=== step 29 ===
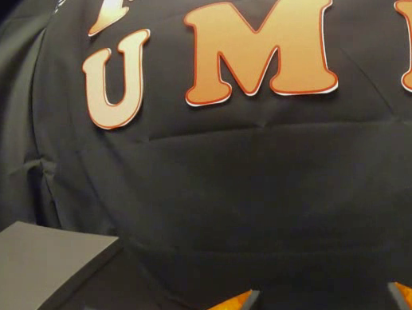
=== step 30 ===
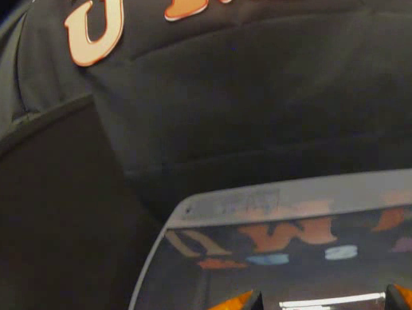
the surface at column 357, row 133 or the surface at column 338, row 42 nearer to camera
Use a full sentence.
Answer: Between the surface at column 357, row 133 and the surface at column 338, row 42, the one that comes first in depth is the surface at column 338, row 42.
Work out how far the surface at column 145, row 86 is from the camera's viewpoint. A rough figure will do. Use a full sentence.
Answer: The picture puts the surface at column 145, row 86 at a depth of 758 mm.
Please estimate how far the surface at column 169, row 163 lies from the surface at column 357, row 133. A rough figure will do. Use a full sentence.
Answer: The estimated distance from the surface at column 357, row 133 to the surface at column 169, row 163 is 588 mm.
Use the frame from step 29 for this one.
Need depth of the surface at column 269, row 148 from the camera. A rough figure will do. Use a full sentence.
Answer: The range from the camera to the surface at column 269, row 148 is 637 mm.
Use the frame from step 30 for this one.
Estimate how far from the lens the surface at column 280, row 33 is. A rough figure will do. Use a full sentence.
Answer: The surface at column 280, row 33 sits 580 mm from the camera.
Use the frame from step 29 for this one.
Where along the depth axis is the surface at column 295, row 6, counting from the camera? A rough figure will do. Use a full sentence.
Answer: Measured from the camera, the surface at column 295, row 6 is 535 mm away.
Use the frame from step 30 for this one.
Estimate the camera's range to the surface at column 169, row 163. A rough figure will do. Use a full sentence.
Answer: The distance between the lens and the surface at column 169, row 163 is 864 mm.
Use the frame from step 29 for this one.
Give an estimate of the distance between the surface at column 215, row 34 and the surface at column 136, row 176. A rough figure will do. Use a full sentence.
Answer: From the surface at column 215, row 34 to the surface at column 136, row 176 it is 519 mm.
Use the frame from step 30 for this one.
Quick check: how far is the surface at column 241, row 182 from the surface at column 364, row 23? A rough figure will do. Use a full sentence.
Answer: The 3D distance between the surface at column 241, row 182 and the surface at column 364, row 23 comes to 631 mm.
